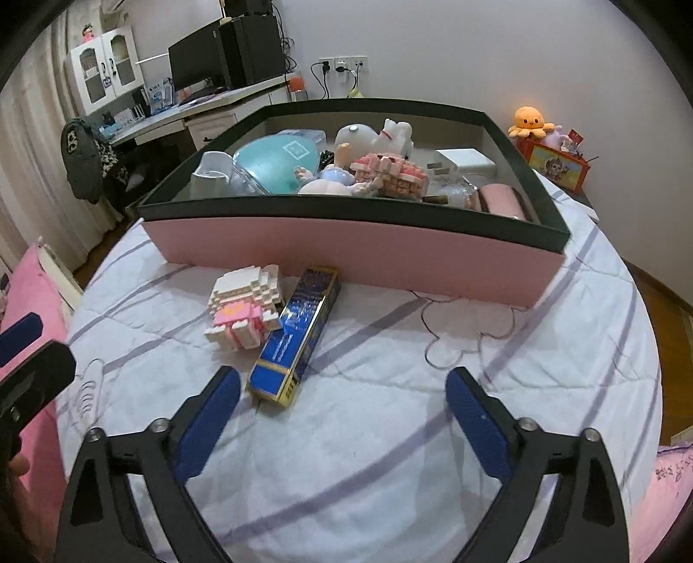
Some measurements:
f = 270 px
how far is it the long blue-and-gold box @ (299, 334) to the spot at pixel (247, 328)
Tell me briefly.
roughly 2.6 centimetres
How far are the spot at pixel (399, 223) and the spot at pixel (343, 158) from each other? Tell me briefly.
9.6 centimetres
Distance from camera to the long blue-and-gold box @ (299, 334): does it exceed 25 centimetres? Answer yes or no.
No
